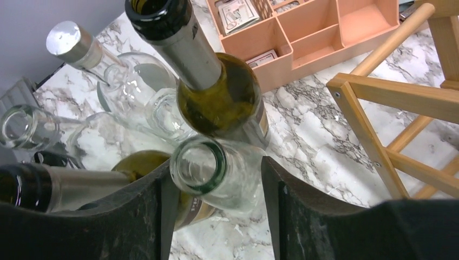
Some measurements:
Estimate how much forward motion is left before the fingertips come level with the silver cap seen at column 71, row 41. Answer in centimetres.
9.4 centimetres

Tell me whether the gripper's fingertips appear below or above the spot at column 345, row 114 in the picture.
below

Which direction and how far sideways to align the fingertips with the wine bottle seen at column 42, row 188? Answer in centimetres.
left 7.6 centimetres

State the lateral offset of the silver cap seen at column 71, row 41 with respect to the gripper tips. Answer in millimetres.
left 123 millimetres

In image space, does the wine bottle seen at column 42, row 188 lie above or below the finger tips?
below

